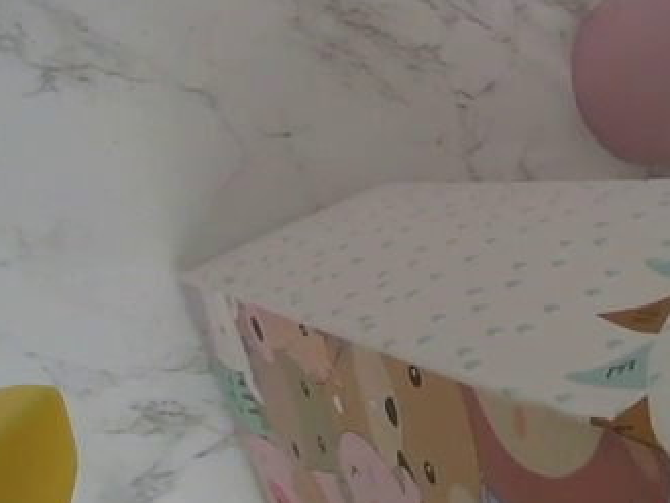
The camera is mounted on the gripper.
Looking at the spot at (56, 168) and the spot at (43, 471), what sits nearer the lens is the spot at (43, 471).
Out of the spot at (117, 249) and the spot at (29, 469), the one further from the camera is the spot at (117, 249).
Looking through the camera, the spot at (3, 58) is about thirty-two centimetres away.
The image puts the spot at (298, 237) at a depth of thirty-four centimetres.
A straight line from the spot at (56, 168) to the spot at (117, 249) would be four centimetres long.
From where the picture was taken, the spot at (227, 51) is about thirty-six centimetres away.
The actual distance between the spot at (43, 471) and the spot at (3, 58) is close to twenty-seven centimetres.
